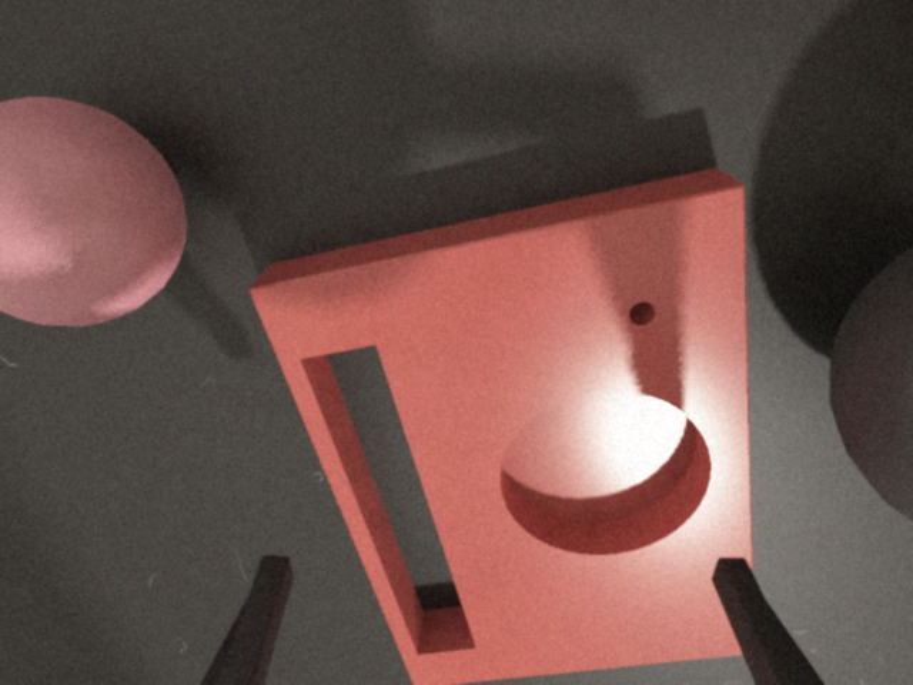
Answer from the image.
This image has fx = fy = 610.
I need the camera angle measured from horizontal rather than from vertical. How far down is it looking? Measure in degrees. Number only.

62

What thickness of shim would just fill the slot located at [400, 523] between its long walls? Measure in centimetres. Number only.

2

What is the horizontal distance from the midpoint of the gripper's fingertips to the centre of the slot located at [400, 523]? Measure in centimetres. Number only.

3

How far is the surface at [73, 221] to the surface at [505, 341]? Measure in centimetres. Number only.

8

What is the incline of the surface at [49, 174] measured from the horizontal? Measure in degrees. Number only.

48

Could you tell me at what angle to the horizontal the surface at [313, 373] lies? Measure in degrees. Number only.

88

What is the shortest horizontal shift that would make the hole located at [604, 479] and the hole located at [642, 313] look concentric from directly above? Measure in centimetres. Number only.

4

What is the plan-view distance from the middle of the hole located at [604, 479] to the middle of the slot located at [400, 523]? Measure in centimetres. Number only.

5

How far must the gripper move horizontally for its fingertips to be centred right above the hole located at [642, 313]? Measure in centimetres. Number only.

6

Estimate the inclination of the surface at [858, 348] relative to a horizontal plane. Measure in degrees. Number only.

83

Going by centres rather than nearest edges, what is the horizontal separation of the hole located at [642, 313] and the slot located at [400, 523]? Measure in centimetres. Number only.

8

